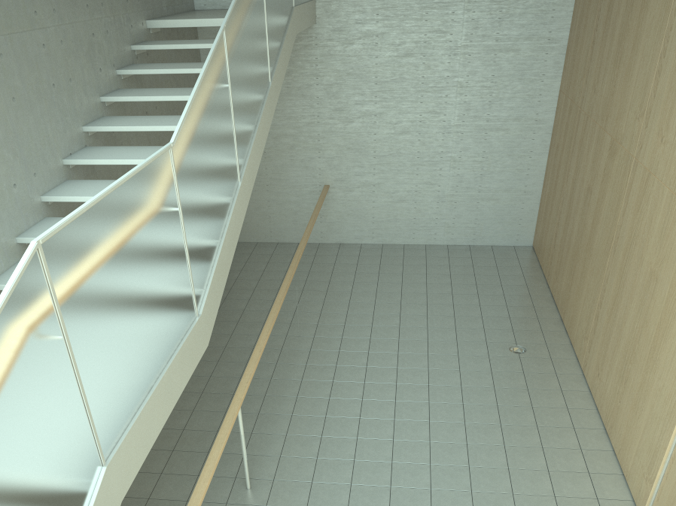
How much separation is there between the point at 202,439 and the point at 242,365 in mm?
1352

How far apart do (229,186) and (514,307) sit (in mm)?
4394

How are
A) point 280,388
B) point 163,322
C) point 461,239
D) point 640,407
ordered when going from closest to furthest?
point 163,322 < point 640,407 < point 280,388 < point 461,239

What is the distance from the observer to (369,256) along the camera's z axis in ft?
32.1

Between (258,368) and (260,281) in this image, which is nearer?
(258,368)

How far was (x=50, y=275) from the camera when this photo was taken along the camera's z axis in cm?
241

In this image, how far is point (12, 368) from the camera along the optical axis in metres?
2.10

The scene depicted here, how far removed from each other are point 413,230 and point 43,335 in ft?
26.7

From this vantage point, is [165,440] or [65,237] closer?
[65,237]

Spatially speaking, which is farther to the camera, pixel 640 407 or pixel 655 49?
pixel 655 49

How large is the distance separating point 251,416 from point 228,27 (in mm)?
3089

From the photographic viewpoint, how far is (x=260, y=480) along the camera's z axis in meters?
4.99

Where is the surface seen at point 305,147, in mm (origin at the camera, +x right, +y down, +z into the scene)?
(-469, -1406, 9890)

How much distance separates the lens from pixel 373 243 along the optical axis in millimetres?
10252

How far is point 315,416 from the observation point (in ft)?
19.3

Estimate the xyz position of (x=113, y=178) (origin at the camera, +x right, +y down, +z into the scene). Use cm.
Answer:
(-217, -68, 662)

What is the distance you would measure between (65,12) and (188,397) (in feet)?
11.0

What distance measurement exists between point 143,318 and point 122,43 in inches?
180

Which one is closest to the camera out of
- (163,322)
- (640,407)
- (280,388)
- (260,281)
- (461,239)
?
(163,322)

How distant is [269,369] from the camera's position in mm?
6716

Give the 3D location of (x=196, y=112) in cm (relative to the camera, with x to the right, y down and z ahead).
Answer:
(-85, -81, 426)

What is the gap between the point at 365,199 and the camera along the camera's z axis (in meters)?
10.0

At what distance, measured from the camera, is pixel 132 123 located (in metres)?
6.13
